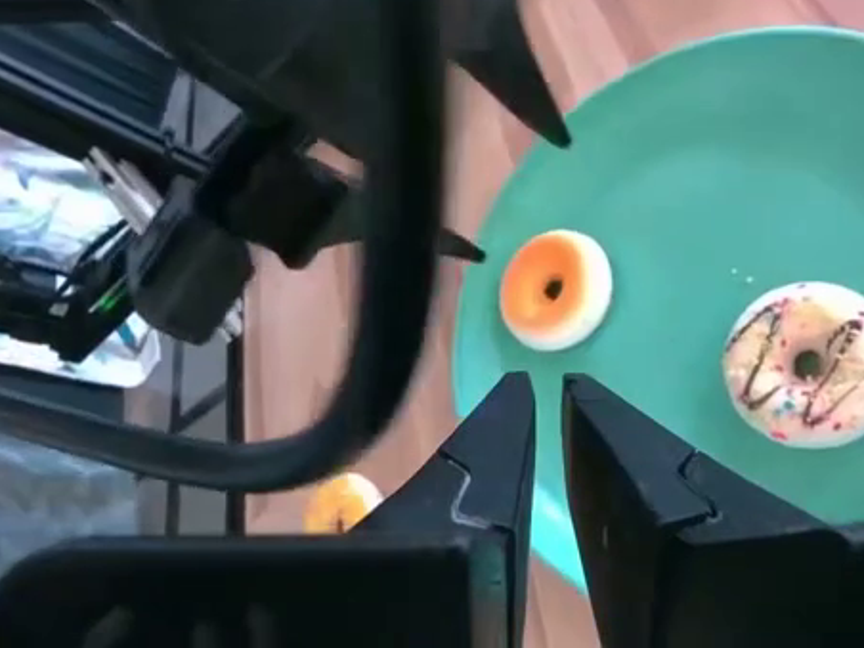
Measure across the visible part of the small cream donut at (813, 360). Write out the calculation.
Actual size ≈ 4.6 cm
Opposite edges: (813, 283), (813, 448)
Size in pixels = 448 − 283 = 165 px
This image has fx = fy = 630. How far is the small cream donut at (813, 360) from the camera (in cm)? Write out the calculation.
Distance from the camera = focal length × actual size / size in pixels = 630 × 4.6 / 165 = 17.6 cm
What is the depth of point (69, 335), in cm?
57.2
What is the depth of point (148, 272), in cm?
16.8
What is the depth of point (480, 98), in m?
0.34
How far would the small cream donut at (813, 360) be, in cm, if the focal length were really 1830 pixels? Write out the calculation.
Distance from the camera = focal length × actual size / size in pixels = 1830 × 4.6 / 165 = 51.0 cm
